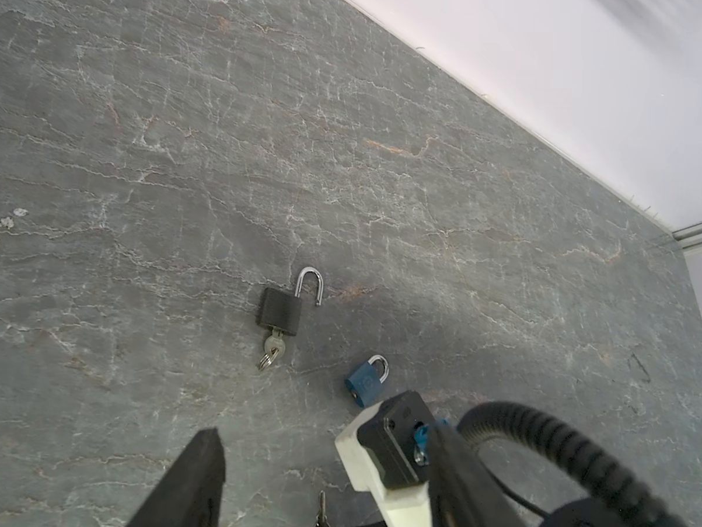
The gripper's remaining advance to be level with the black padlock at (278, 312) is 0.19 m.
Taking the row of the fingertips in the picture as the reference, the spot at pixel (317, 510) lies below it.
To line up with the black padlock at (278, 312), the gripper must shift left.
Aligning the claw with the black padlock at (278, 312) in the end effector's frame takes 0.03 m to the left and 0.11 m down.
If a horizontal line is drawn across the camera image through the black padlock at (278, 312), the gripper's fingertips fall below it.
